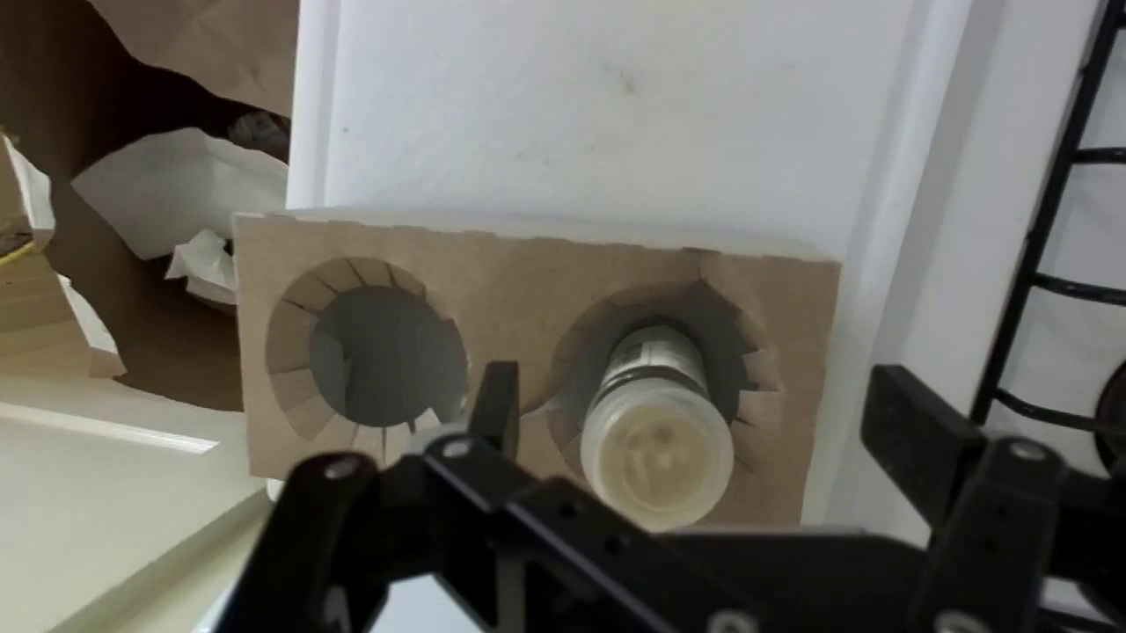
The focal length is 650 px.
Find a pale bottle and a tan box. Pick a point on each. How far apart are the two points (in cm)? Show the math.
Pale bottle: at (656, 430), depth ≈ 19.2 cm
Tan box: at (506, 308), depth ≈ 22.9 cm
Gap across the image ≈ 6.1 cm
Depth gap = 22.9 - 19.2 = 3.7 cm
Total distance = √(gap across the image² + depth gap²) = √(6.1² + 3.7²) = 7.1 cm
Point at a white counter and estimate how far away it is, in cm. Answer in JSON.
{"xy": [599, 113], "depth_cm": 28.5}
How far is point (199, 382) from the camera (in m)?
0.549
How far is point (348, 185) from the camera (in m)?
0.312
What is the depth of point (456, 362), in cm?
24.5
